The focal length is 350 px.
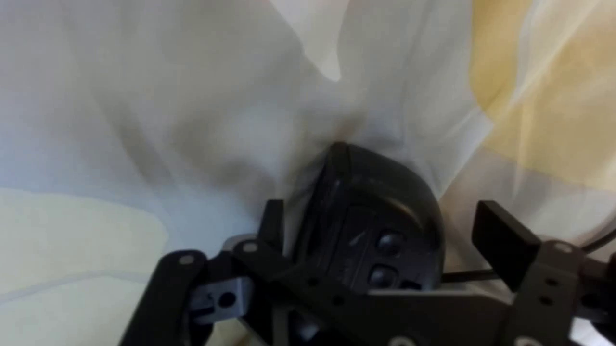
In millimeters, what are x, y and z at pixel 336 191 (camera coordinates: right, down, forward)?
(10, 7, 142)

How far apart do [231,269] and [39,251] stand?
0.079 m

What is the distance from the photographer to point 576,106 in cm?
17.3

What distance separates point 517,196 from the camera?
174 millimetres

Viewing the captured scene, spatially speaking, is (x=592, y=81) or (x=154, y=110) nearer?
(x=154, y=110)

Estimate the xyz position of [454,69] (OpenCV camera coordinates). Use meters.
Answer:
(0.060, -0.044, 0.148)

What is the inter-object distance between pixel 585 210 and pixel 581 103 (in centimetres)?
5.3

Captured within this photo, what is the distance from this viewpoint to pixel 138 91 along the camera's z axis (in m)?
0.118

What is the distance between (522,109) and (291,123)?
120mm

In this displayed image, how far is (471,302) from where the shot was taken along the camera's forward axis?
92 mm

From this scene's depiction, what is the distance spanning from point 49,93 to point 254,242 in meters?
0.082

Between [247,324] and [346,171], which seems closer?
[247,324]

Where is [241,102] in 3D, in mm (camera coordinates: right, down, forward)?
(-25, -26, 128)

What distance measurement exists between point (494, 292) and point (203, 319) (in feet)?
0.427

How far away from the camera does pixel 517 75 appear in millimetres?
156

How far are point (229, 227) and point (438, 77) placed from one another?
0.107m

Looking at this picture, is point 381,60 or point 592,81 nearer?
point 381,60

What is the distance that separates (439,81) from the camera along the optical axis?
0.487 ft

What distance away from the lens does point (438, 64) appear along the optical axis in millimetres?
145

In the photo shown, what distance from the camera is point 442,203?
0.596 ft

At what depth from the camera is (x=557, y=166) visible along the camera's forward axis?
0.172 meters

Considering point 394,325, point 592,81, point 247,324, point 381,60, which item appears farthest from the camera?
point 592,81

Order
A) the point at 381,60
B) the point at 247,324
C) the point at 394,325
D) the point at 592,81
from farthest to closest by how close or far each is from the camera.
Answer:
1. the point at 592,81
2. the point at 381,60
3. the point at 247,324
4. the point at 394,325
